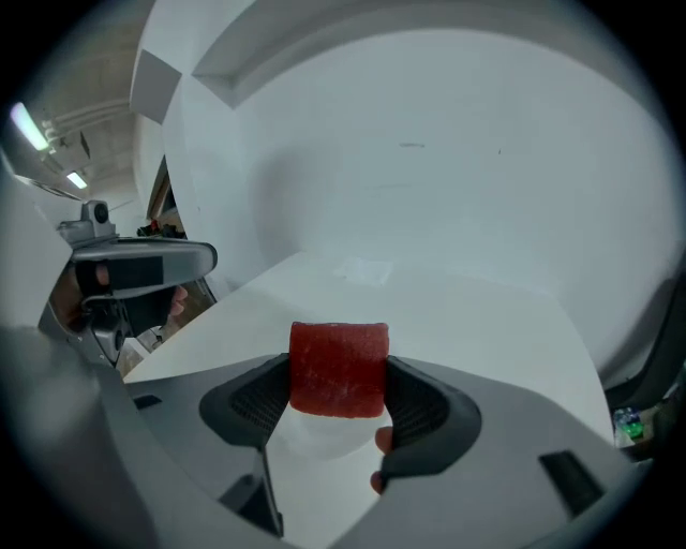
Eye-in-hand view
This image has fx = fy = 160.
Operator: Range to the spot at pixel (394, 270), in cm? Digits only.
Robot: 37.9
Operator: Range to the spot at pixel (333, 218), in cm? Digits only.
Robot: 42.6
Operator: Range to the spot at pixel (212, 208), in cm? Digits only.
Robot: 45.0
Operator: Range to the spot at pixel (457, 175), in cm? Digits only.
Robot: 24.8
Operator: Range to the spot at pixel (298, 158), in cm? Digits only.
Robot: 37.9
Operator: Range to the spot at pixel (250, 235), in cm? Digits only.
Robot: 60.7
